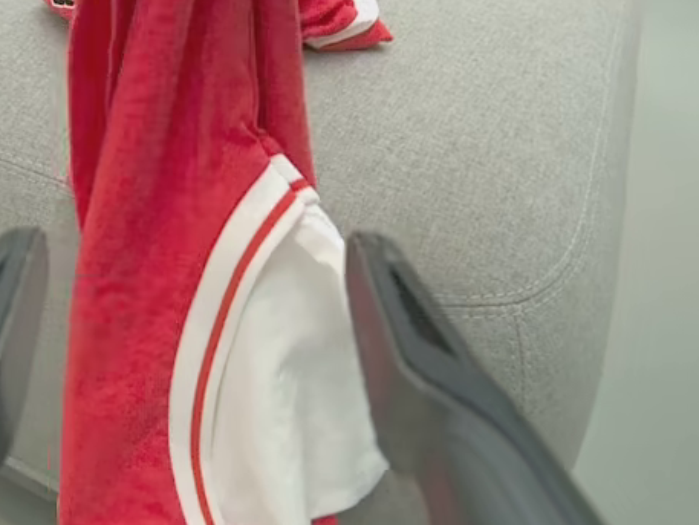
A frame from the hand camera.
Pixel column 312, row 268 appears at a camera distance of 23.9cm.
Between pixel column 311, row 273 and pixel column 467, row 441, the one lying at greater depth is pixel column 311, row 273.
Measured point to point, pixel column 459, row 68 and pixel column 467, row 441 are 41.3cm apart.
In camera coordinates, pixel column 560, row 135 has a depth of 45.0cm.
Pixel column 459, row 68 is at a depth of 46.7cm.
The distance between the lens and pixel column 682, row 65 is 146.9cm.
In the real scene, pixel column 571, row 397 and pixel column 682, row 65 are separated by 125.6cm, point to point.
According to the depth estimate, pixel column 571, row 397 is 38.8cm from the camera.
